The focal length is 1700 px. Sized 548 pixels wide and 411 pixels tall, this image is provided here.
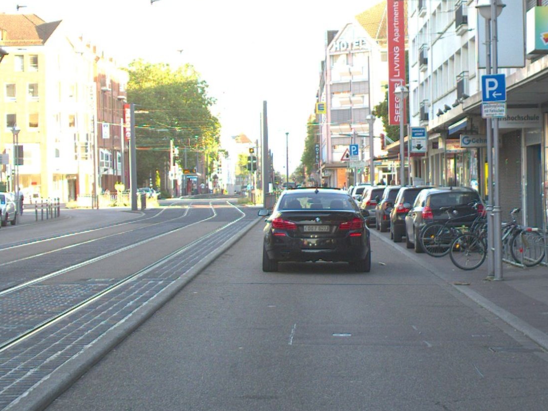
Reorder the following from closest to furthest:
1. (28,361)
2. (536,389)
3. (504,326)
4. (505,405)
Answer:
(505,405)
(536,389)
(28,361)
(504,326)

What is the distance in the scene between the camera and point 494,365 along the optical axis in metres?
14.7

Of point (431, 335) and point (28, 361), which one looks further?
point (431, 335)

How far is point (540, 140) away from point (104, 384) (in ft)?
121

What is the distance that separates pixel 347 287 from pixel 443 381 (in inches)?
481

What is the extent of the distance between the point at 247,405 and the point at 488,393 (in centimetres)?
193

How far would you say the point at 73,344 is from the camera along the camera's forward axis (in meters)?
15.6

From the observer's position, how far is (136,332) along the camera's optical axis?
16.7 metres

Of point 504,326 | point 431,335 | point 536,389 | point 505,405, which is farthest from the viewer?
point 504,326

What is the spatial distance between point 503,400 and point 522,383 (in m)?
1.18

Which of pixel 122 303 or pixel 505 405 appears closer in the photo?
pixel 505 405

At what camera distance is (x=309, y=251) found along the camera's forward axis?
2847cm

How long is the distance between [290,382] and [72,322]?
5.56 meters

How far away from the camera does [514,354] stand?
51.5ft

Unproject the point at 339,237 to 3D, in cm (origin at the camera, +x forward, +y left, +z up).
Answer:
(2860, -110, -54)

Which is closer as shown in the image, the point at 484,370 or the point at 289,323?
the point at 484,370

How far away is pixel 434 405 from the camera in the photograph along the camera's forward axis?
1186 centimetres

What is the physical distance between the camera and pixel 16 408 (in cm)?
1105

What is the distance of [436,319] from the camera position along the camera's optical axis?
19.6 m

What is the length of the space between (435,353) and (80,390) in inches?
168

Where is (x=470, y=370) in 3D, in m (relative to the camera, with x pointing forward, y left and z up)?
(14.21, -1.64, -1.37)

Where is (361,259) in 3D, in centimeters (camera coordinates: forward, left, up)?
(2907, -150, -92)

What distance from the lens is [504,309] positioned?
20.9m
